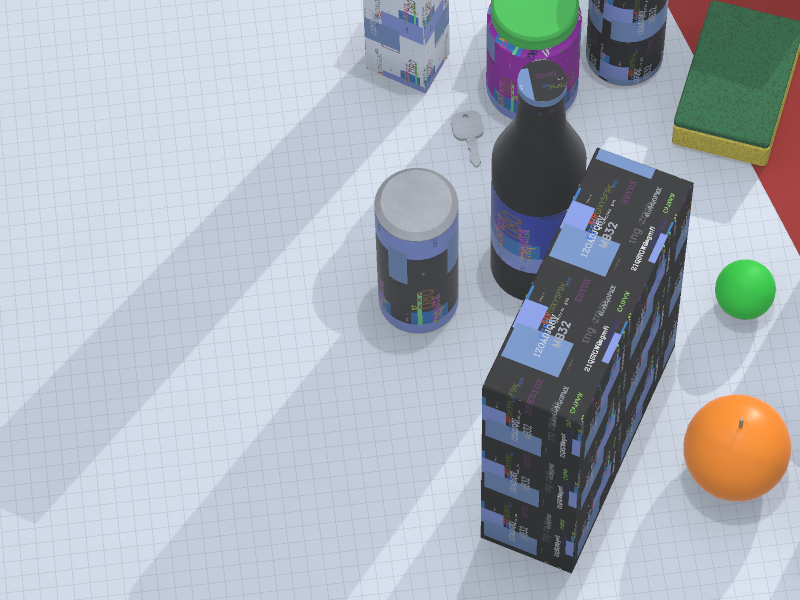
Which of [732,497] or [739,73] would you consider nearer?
[732,497]

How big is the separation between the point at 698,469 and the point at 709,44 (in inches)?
12.74

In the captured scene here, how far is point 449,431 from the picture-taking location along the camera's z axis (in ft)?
7.511

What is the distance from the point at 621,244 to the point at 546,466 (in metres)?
0.141

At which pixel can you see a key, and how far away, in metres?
[468,132], 2.391 metres

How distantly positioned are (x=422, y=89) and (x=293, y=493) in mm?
312

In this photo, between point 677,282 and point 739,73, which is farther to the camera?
point 739,73

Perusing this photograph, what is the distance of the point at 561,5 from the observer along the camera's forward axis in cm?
231.3

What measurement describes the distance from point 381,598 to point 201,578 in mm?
116

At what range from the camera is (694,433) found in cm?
223.0

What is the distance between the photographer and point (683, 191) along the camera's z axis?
2121 millimetres

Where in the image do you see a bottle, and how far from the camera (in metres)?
[532,177], 2.200 metres

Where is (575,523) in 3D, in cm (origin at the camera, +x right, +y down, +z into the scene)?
(10.8, 13.8, 217.3)

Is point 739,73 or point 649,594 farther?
point 739,73

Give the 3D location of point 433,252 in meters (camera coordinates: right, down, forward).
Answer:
(0.021, -0.030, 2.225)

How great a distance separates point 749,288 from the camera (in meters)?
2.293

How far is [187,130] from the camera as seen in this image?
2399mm

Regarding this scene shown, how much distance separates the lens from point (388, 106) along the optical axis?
2406mm

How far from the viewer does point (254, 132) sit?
239.8 cm
